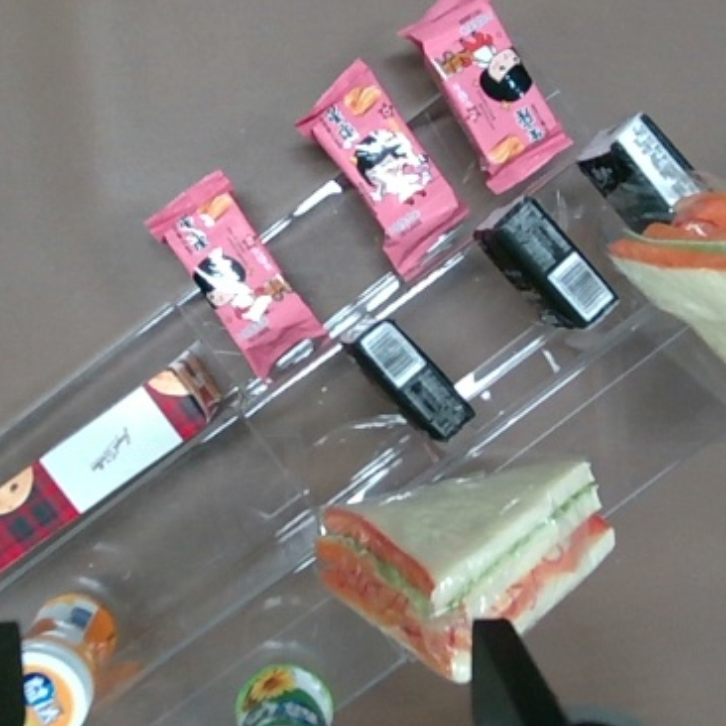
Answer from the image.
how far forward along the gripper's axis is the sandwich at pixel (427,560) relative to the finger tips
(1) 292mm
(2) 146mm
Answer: 2
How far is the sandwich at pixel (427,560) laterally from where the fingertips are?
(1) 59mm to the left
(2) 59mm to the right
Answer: 2
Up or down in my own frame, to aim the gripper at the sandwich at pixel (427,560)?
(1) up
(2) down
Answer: 2
